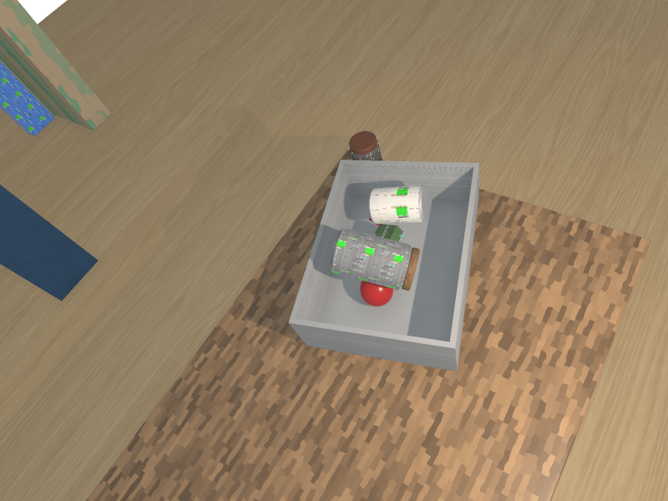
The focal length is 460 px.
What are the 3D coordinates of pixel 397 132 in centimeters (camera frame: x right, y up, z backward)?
(32.6, 61.0, -238.4)

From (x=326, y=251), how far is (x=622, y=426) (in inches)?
46.47

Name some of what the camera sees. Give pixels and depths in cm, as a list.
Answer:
- jar (374, 259): 82.0 cm
- can (399, 204): 90.7 cm

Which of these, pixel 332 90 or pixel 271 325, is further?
pixel 332 90

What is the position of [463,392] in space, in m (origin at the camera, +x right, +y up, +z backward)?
(0.231, -0.255, -0.826)

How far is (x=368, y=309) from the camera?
3.138 ft

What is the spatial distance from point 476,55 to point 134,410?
2455 millimetres

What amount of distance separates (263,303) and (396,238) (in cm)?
33.3

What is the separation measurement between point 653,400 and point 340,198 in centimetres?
124.8

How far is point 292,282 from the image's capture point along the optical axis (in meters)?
1.04

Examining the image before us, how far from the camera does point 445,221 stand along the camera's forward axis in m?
1.02

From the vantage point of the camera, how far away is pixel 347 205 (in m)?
1.09

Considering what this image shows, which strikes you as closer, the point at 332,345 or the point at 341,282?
the point at 332,345

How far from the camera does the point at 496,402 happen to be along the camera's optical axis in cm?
80.5

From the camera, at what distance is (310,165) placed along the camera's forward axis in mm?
2409

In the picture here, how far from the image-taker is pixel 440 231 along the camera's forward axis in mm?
1014

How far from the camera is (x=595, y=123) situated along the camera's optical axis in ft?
6.91
